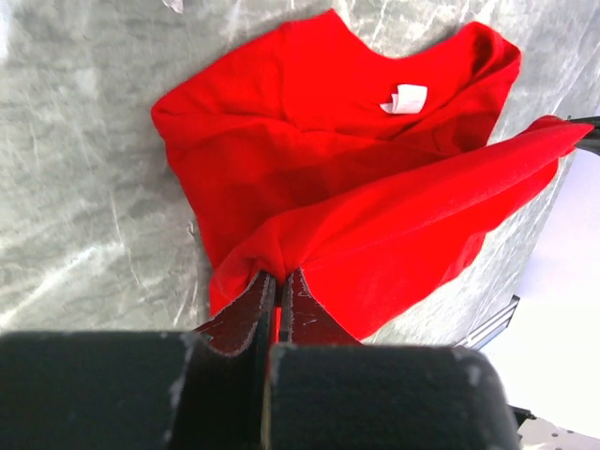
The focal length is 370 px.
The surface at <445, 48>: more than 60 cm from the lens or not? Nope.
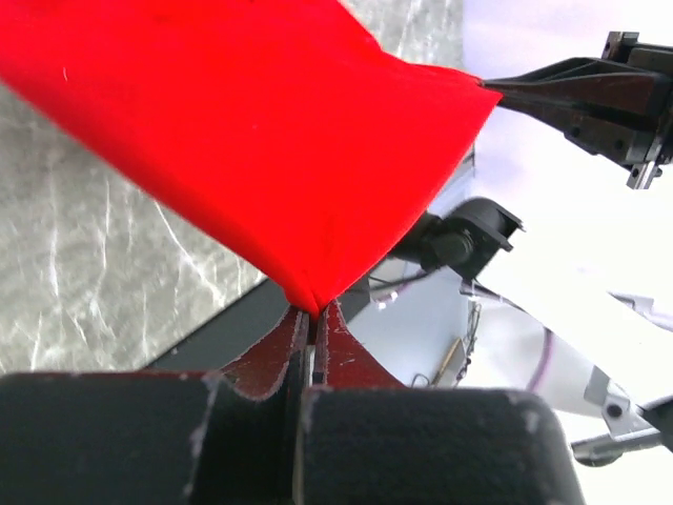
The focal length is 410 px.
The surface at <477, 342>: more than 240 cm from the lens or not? Nope.
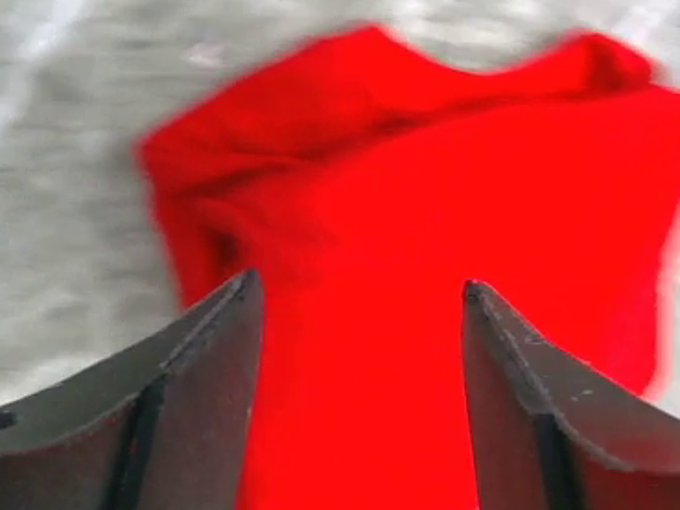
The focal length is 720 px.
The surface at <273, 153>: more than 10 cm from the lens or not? Yep.
